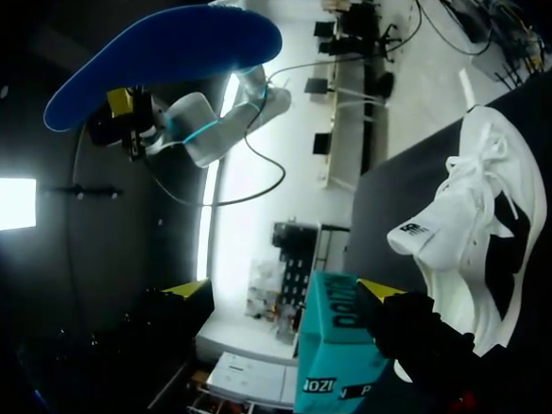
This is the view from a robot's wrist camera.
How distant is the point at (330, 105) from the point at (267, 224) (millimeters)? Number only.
2298
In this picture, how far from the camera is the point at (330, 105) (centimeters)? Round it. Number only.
302
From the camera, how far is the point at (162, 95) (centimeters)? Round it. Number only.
236
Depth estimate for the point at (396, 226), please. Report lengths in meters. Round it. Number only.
0.41
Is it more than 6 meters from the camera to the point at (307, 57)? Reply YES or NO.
NO
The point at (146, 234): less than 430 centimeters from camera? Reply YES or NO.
YES
